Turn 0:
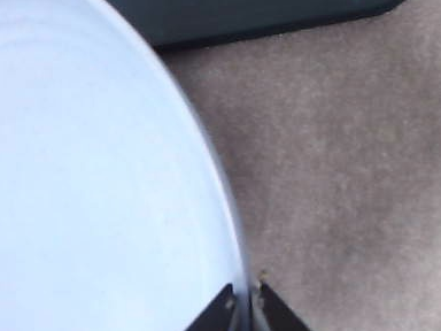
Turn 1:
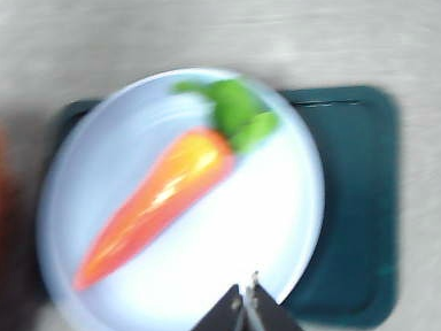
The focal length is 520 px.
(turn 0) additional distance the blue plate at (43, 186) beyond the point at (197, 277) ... 0.03 m
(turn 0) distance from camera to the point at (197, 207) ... 0.16 m
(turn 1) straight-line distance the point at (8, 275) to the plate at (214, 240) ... 0.17 m
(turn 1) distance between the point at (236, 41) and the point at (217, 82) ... 0.06 m
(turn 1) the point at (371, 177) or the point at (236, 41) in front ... the point at (371, 177)
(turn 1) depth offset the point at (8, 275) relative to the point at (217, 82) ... 0.05 m
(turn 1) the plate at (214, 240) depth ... 0.35 m
